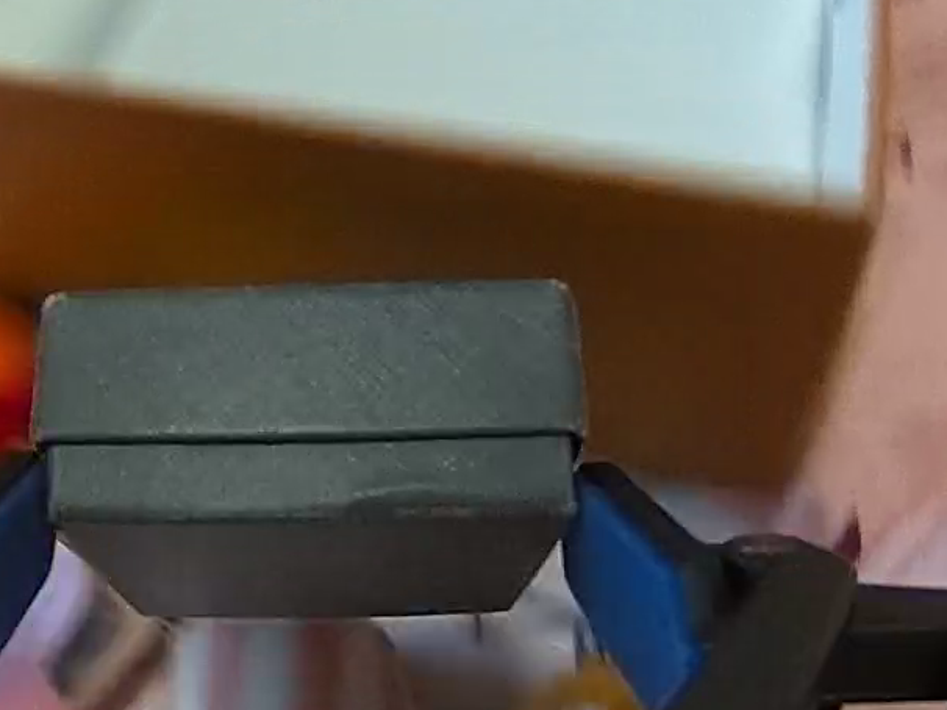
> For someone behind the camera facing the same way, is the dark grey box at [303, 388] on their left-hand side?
yes
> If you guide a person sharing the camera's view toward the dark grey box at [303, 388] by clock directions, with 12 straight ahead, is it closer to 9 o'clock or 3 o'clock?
9 o'clock
